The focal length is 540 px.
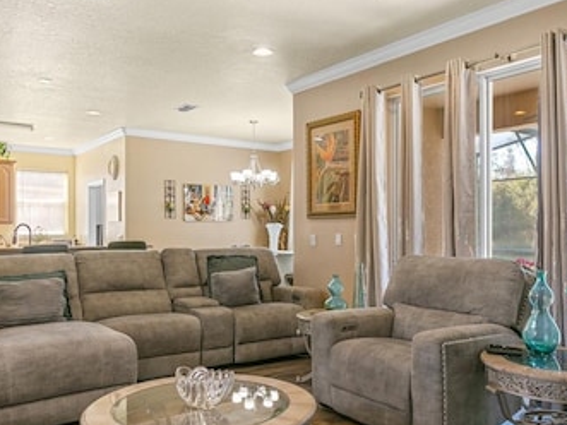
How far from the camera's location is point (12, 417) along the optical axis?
304cm

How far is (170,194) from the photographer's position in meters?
8.49

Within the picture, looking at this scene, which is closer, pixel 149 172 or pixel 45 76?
pixel 45 76

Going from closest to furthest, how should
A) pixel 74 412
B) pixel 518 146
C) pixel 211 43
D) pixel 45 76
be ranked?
pixel 74 412 → pixel 518 146 → pixel 211 43 → pixel 45 76

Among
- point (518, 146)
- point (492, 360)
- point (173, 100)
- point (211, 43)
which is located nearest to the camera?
point (492, 360)

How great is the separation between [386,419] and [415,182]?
208cm

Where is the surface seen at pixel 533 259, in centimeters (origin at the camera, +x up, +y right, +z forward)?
(-33, 172, 369)

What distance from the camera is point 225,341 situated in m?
4.56

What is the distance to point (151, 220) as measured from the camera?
8.26m

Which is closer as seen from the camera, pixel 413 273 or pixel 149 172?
pixel 413 273

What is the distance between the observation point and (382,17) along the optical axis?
412 centimetres

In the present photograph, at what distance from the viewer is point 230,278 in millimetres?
5011

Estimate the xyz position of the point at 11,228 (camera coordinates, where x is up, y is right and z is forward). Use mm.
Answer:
(-299, -4727, 9474)

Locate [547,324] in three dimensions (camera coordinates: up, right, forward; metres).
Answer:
(-0.56, 1.31, 2.64)

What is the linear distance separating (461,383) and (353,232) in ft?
8.10

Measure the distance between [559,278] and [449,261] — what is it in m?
0.67

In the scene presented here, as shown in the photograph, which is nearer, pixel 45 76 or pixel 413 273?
pixel 413 273

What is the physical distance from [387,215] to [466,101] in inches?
47.8

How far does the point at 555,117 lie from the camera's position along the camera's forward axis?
11.1ft

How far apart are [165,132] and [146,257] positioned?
12.8 ft

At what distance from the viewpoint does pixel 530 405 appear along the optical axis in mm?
3321

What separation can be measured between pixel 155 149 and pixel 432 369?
21.4ft

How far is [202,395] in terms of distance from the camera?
7.27ft
